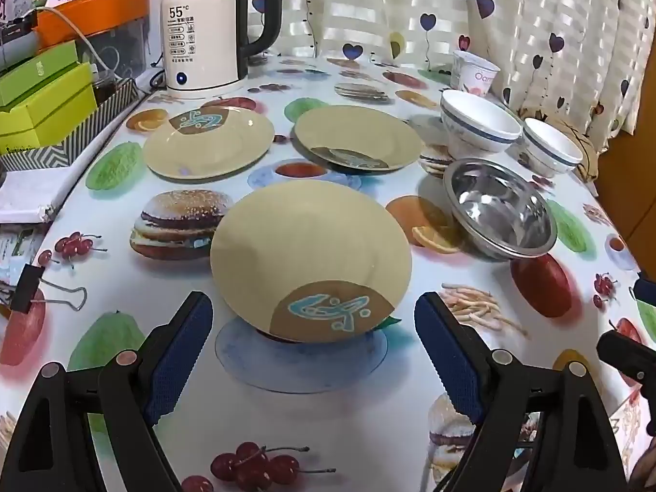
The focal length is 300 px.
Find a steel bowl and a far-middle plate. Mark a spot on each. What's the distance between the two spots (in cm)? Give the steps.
Steel bowl: at (504, 216), depth ≈ 26.5 cm
Far-middle plate: at (349, 136), depth ≈ 34.5 cm
Difference in the image plane ≈ 18.6 cm
Depth difference = 34.5 − 26.5 = 8.0 cm
Distance = √(difference in the image plane² + depth difference²) = √(18.6² + 8.0²) = 20.2 cm
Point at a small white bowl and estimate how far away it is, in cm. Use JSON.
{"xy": [480, 129], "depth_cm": 27.9}
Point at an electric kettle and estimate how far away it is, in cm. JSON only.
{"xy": [204, 16], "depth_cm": 33.7}
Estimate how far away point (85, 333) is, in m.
0.161
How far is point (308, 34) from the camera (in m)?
0.586
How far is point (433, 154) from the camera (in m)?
0.351
